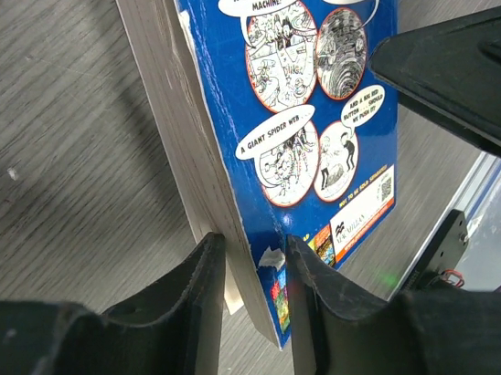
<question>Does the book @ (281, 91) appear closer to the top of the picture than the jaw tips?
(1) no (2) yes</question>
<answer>2</answer>
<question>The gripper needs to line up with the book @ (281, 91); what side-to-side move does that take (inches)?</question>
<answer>0.4 inches to the right.</answer>
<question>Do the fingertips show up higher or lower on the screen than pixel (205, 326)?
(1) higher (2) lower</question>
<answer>1</answer>
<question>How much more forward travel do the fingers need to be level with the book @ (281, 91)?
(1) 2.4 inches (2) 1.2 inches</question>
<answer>2</answer>
